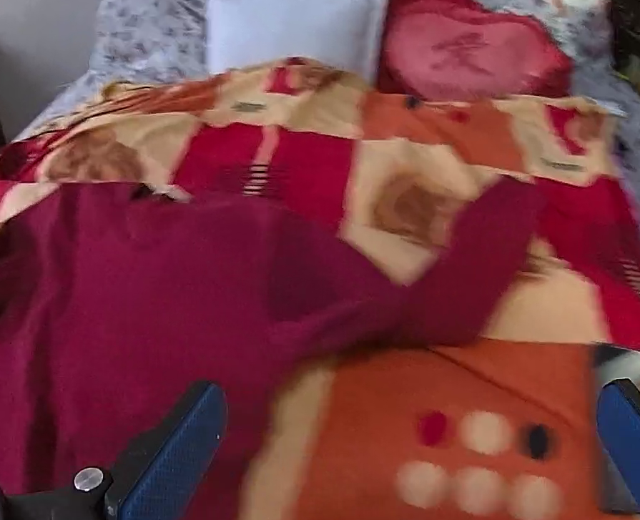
From the camera's viewpoint, the farther of the surface at (399, 21) and the surface at (337, 394) is the surface at (399, 21).
From the lens, the surface at (203, 508) is about 28.0 centimetres away.
The photo places the surface at (451, 398) at a depth of 33.8 centimetres.
The camera sees the surface at (282, 465) at a depth of 31.0 centimetres.
